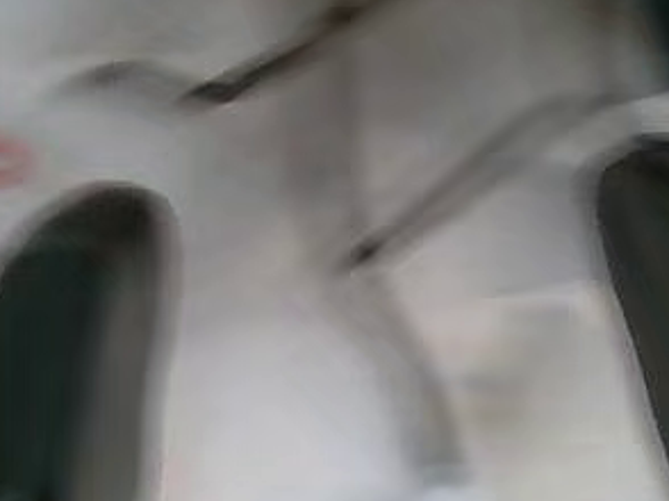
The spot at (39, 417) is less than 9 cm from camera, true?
Yes.
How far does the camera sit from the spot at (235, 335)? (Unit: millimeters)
822 mm.
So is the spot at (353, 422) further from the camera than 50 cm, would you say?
Yes.
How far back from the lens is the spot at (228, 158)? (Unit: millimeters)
862 mm.
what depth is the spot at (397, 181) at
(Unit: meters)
0.854 m.
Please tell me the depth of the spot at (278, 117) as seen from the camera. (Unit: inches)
34.5 in.
